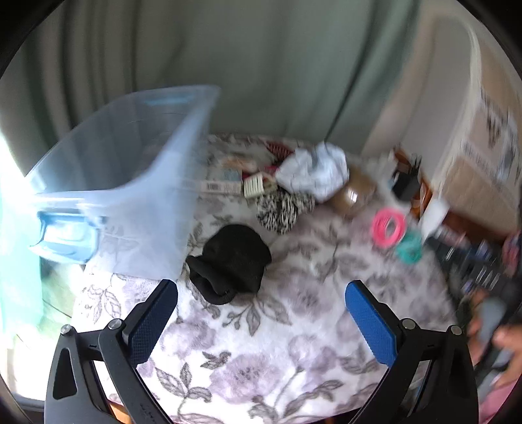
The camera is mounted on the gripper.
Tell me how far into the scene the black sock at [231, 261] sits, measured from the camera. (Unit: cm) About 20.6 cm
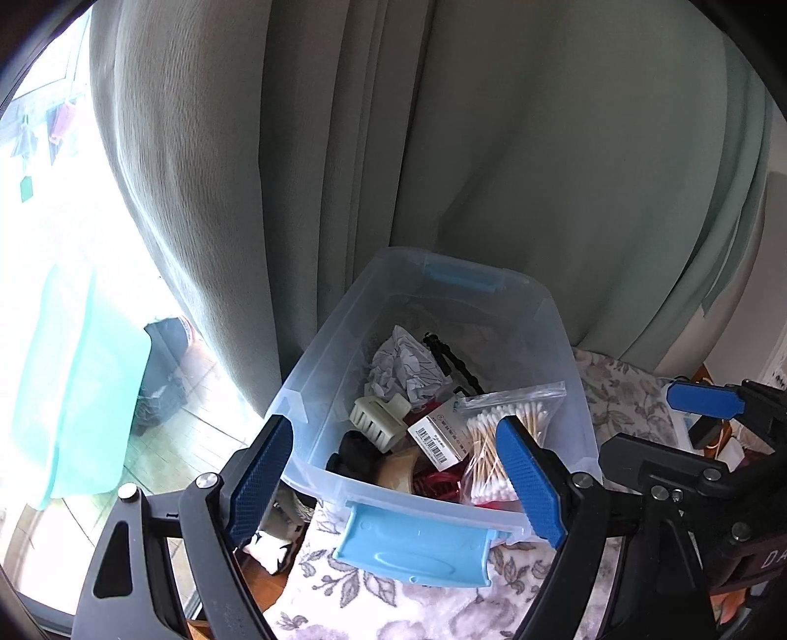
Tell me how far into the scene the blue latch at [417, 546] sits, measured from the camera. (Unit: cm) About 13.2 cm
